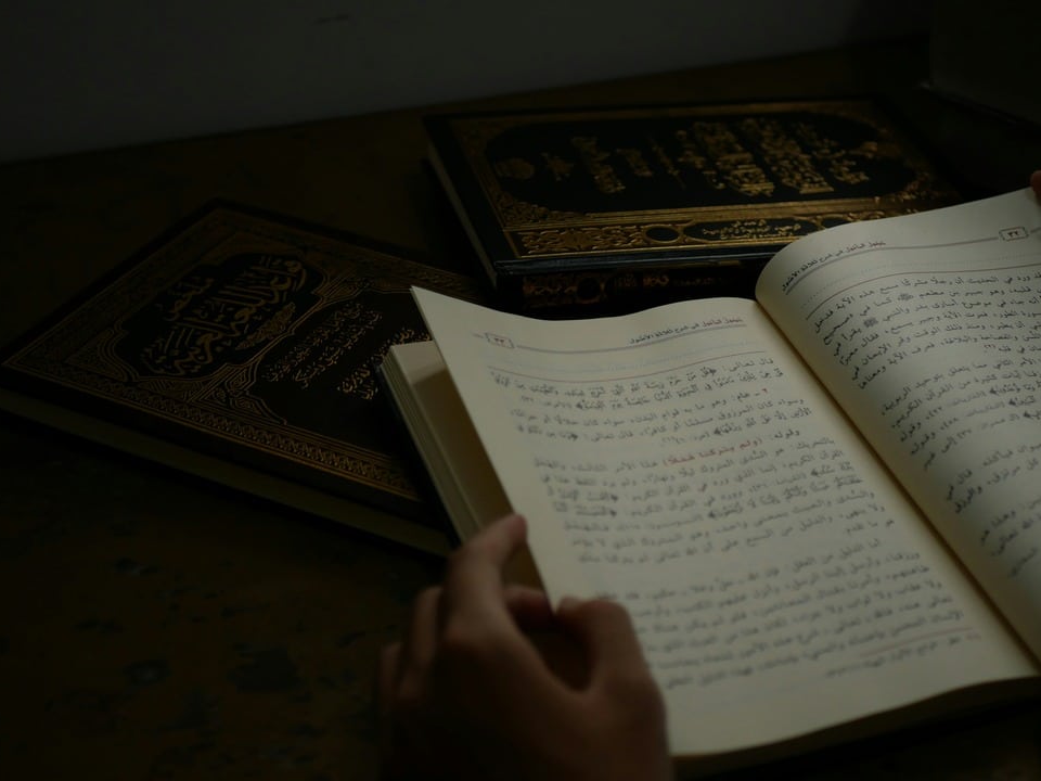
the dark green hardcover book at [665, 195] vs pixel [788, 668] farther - The dark green hardcover book at [665, 195]
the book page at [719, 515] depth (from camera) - 56.8cm
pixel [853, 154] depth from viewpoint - 77.9cm
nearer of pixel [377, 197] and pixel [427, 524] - Pixel [427, 524]
